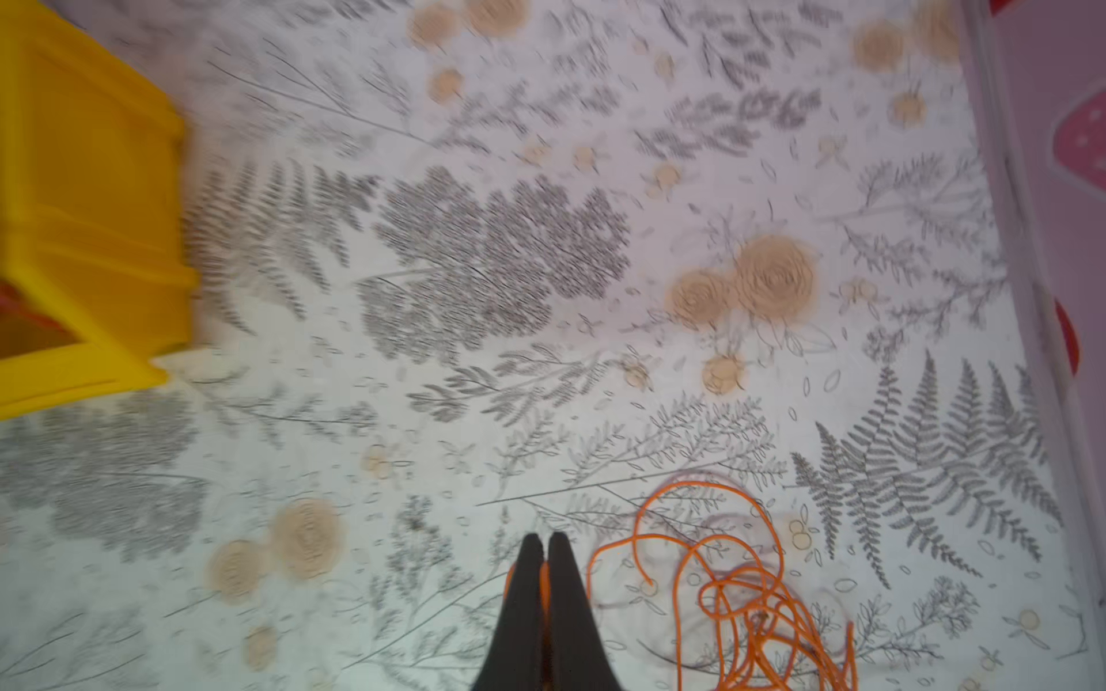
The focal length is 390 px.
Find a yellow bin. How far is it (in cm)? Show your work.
Pixel: (90, 125)
Edge pixels: (98, 44), (98, 394)
Apparent size = 394 - 44 = 350 px
Actual size ~ 16.0 cm
Distance = focal length * actual size / apparent size = 390 * 16.0 / 350 = 17.8 cm
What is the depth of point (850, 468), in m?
0.194
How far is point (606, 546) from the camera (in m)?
0.196
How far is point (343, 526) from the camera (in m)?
0.205
